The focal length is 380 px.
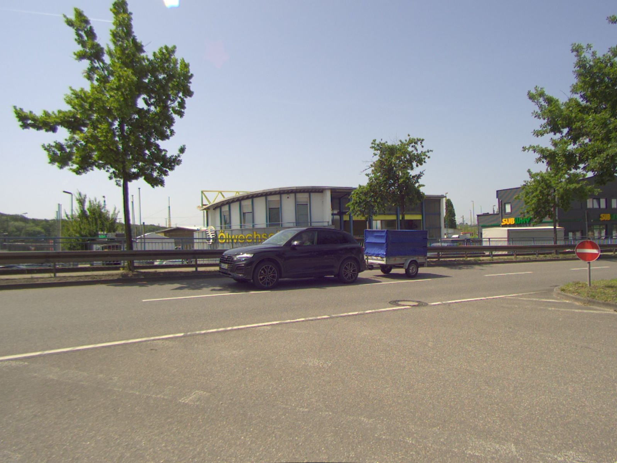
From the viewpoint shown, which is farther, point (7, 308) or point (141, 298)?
point (141, 298)

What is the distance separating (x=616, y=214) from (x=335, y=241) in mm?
47553

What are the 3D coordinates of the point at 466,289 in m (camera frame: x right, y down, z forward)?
(4.34, 1.53, 10.29)

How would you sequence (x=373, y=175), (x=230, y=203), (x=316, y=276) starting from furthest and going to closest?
(x=230, y=203), (x=373, y=175), (x=316, y=276)

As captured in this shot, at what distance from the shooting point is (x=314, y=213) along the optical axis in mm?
31137

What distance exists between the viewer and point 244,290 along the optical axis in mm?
9580

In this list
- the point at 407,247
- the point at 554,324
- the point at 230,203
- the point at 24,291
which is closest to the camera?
the point at 554,324

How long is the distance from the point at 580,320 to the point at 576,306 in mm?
1909

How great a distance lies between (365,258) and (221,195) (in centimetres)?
2459

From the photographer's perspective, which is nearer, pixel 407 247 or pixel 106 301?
pixel 106 301

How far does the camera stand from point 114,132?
12.8m

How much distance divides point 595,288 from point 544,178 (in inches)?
662

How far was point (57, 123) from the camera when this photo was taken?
1132 cm

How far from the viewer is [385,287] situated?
1021cm

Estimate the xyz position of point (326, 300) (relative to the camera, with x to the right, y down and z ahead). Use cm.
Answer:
(41, 146, 837)

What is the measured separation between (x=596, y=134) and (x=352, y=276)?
7.43 meters

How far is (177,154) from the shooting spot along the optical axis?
41.9ft

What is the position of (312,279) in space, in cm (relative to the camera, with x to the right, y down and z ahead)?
(13, 143, 1178)

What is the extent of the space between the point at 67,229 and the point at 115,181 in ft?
71.5

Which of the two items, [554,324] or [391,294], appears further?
[391,294]

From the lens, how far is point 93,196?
37203 millimetres

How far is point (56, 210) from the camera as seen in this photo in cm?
2506

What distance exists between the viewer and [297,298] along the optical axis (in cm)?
878
